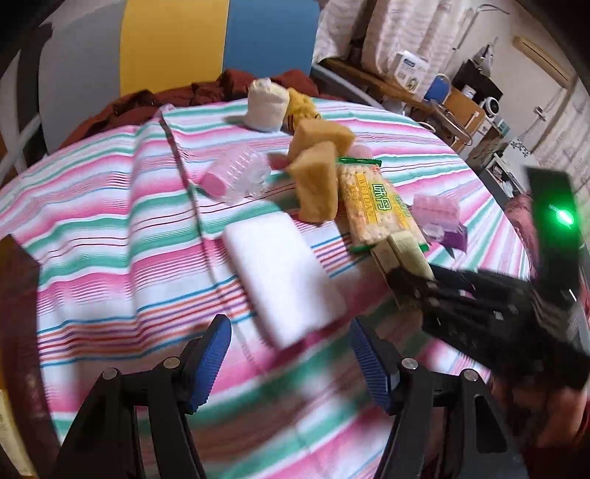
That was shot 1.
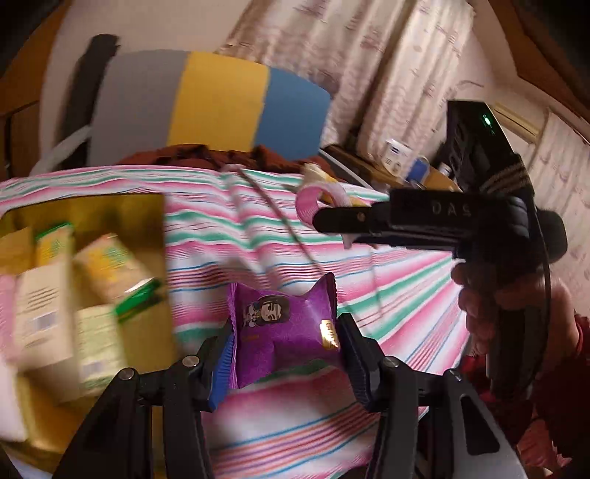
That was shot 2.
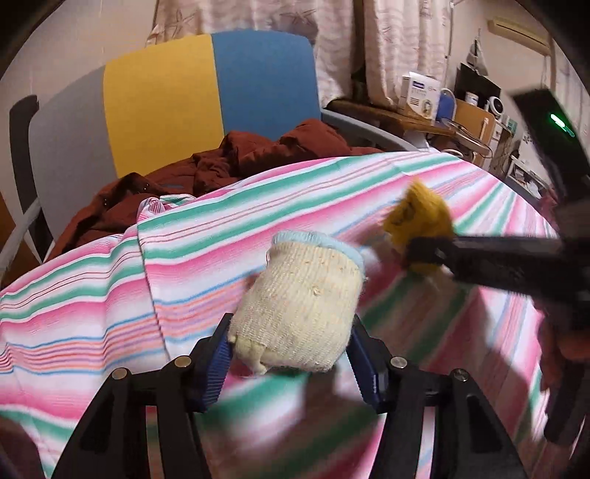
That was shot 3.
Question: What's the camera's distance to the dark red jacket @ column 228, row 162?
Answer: About 0.507 metres.

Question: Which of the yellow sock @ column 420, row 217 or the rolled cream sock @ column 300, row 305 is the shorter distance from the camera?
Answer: The rolled cream sock.

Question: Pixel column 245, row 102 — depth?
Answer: About 0.596 metres.

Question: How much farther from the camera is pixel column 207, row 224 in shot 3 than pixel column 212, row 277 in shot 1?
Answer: 0.050 metres.

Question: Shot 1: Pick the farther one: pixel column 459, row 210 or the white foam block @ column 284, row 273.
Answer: Pixel column 459, row 210.

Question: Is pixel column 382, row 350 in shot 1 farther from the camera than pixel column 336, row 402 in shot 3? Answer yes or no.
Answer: No.

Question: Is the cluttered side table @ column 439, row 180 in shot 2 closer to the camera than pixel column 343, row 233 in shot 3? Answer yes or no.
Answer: No.

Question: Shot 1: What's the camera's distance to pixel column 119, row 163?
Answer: About 0.204 metres.

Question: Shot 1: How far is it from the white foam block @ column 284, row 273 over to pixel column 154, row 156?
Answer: About 0.207 metres.

